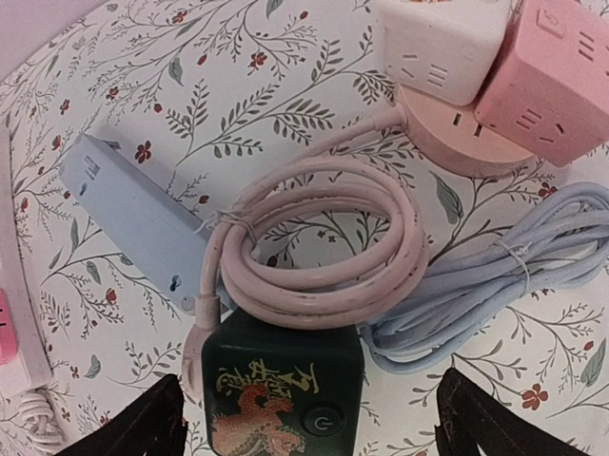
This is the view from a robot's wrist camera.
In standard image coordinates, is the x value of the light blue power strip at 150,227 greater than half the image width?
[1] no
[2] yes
[1]

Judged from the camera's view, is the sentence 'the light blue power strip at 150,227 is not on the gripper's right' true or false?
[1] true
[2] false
[1]

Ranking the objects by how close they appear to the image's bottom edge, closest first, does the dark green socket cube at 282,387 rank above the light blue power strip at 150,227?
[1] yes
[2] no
[1]

